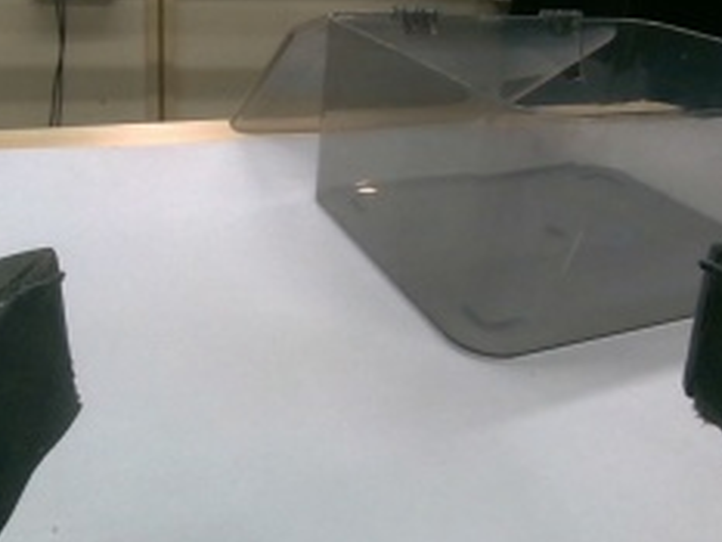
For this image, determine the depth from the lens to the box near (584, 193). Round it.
9in
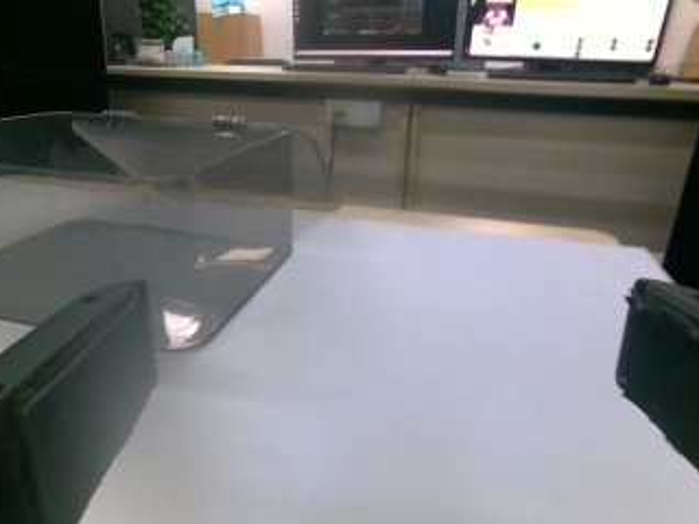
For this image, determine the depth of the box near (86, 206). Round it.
9in
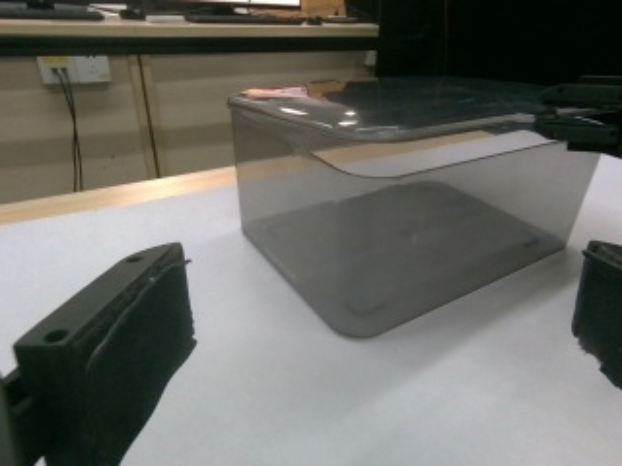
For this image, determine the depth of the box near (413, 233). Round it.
8in
